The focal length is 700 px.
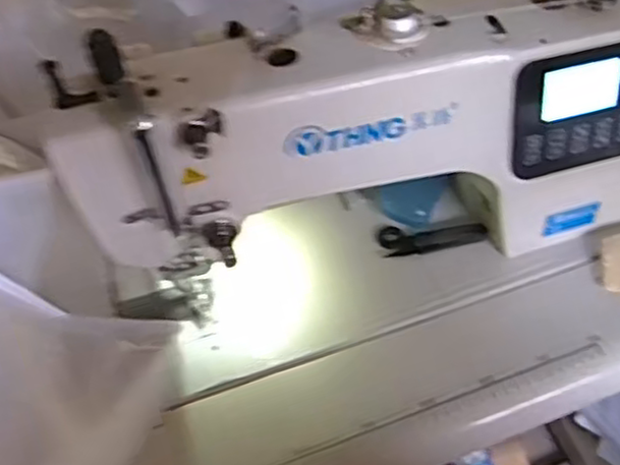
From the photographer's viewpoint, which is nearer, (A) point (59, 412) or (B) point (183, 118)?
(B) point (183, 118)

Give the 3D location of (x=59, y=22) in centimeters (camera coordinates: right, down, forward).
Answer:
(-50.5, -43.3, 159.4)

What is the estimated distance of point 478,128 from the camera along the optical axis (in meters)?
0.52

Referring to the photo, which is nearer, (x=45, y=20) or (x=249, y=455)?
(x=249, y=455)

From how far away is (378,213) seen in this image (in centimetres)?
68.9

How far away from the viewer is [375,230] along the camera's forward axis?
0.68 metres

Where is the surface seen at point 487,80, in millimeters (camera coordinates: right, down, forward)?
(125, -107, 485)

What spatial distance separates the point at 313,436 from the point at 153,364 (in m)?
0.14

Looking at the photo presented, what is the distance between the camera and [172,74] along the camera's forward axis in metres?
0.48

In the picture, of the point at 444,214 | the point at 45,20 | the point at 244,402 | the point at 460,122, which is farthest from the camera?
the point at 45,20

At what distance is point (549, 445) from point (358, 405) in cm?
83.6

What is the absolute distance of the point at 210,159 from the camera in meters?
0.48

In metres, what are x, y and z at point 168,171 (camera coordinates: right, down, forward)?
(-0.088, -0.039, 0.480)

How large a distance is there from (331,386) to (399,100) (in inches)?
9.05

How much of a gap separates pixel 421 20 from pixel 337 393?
0.949 feet

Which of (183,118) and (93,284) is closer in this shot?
(183,118)

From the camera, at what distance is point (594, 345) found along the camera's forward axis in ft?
1.85

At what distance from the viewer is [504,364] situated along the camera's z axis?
0.56 m

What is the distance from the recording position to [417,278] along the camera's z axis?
2.058 ft

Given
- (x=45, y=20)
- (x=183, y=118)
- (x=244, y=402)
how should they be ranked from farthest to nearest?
(x=45, y=20) > (x=244, y=402) > (x=183, y=118)

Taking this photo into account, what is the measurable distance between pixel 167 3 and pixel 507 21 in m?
1.09

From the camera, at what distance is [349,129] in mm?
490

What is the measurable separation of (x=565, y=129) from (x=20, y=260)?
1.538 ft
